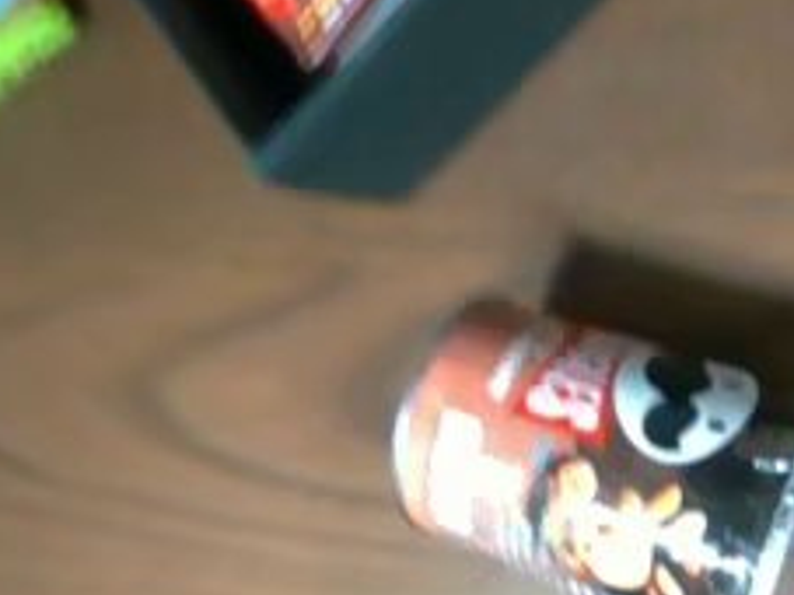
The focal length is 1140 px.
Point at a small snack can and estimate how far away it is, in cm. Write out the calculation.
Location: (603, 456)
Endpoints: (572, 593), (654, 348)
Size in the image = √((654 - 572)² + (593 - 348)²) = 258 px
True size ≈ 6.4 cm
Distance from the camera = focal length · true size / size in the image = 1140 · 6.4 / 258 = 28.3 cm
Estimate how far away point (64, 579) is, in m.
0.430
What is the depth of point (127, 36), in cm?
40.7
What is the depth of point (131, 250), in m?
0.410
